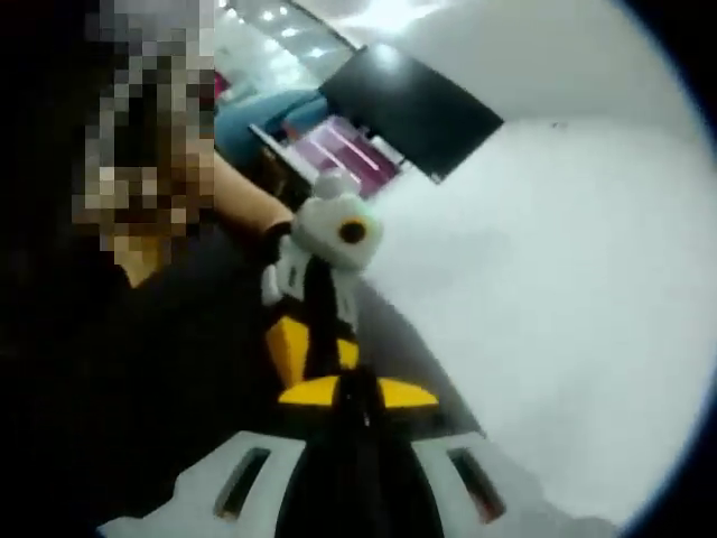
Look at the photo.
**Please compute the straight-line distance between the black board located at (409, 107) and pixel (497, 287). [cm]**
My estimate is 70.5 centimetres.

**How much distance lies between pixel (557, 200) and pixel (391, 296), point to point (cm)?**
Roughly 92.0 centimetres.

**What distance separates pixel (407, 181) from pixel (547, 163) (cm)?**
approx 131.2 centimetres

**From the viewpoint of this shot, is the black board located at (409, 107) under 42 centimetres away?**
nope

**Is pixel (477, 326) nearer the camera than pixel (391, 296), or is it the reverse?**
It's pixel (477, 326).

